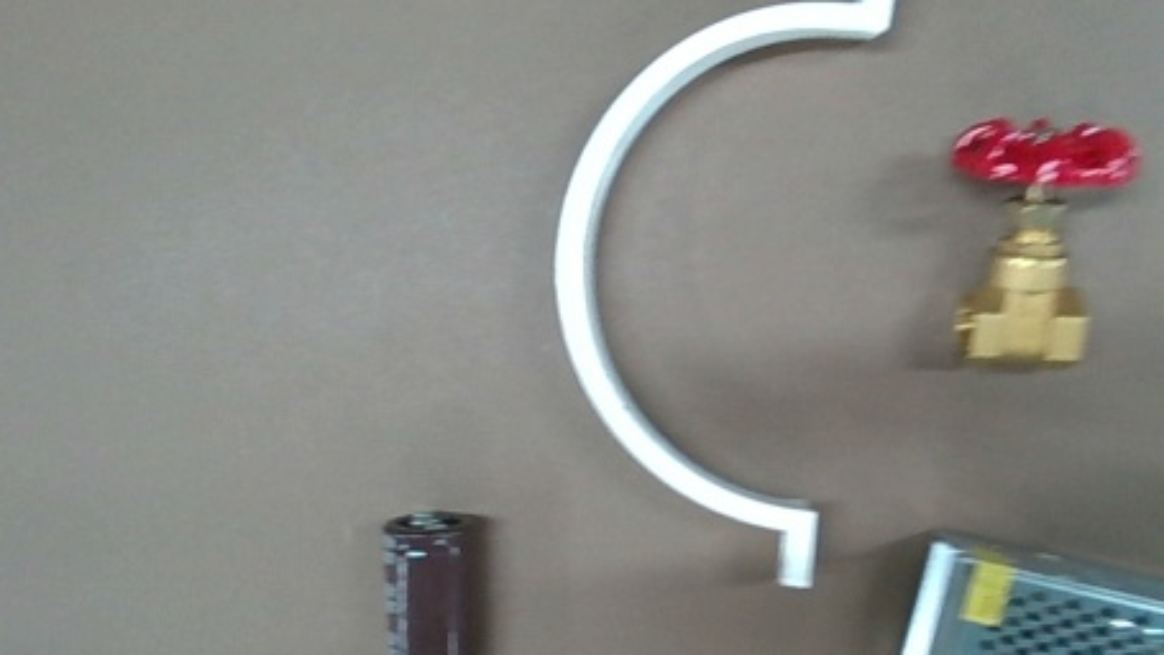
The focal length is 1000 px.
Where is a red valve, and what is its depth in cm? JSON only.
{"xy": [1085, 154], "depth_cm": 27.7}
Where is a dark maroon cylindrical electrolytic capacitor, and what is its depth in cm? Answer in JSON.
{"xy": [433, 548], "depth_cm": 32.3}
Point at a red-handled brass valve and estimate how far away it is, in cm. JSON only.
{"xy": [1024, 318], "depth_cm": 30.3}
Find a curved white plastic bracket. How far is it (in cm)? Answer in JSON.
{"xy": [863, 19], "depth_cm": 29.2}
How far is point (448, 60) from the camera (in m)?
0.325
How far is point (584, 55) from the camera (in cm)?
32.2
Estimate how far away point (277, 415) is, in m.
0.345
